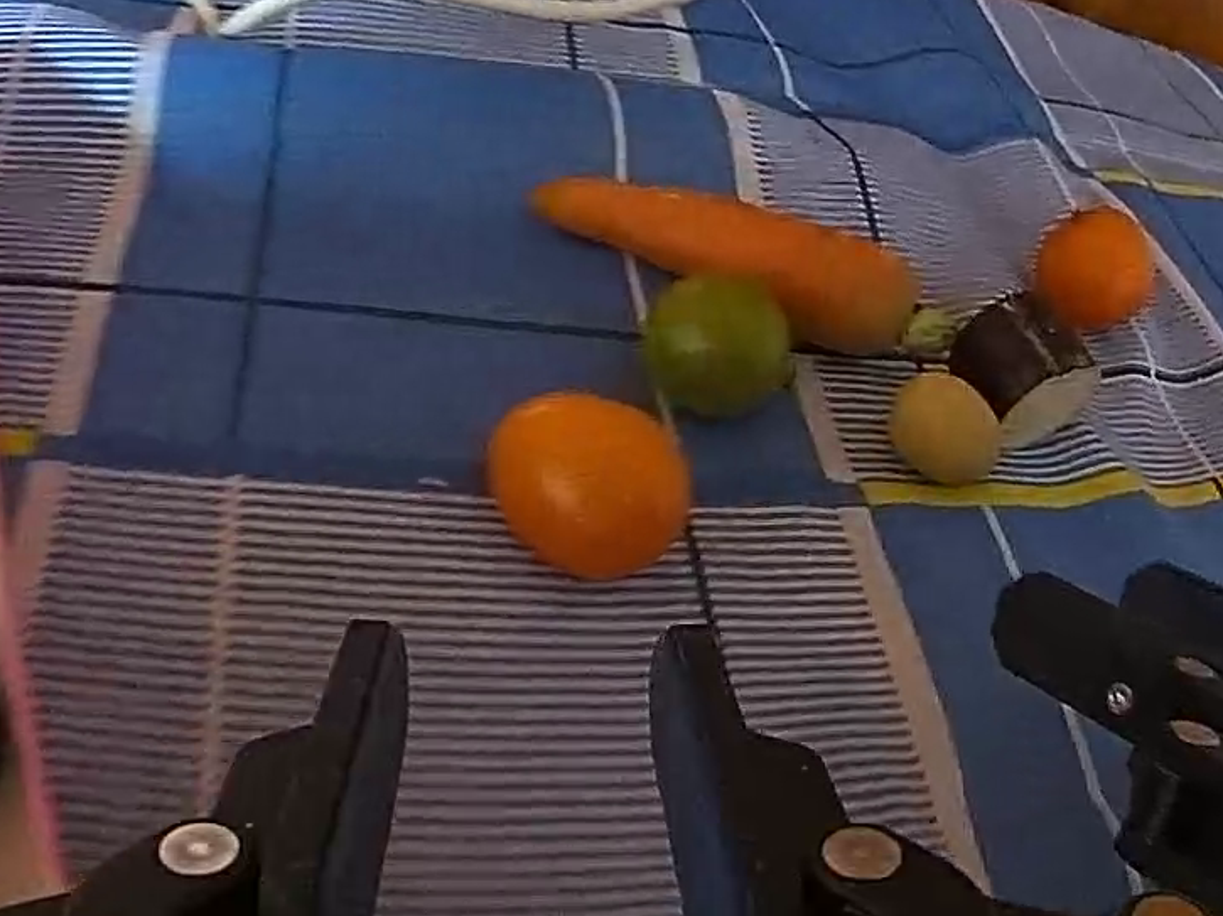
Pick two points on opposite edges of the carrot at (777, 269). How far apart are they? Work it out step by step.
True size ~ 10.3 cm
Endpoints: (535, 189), (910, 314)
Size in the image = sqrt((910 - 535)**2 + (314 - 189)**2) = 395 px
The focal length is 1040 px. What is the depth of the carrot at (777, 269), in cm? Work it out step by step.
Depth = focal length * true size / size in the image = 1040 * 10.3 / 395 = 27.1 cm
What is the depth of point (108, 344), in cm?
21.9
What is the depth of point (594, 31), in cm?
34.9
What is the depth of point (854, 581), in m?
0.214
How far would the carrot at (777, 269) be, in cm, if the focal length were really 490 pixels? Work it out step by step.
Depth = focal length * true size / size in the image = 490 * 10.3 / 395 = 12.8 cm
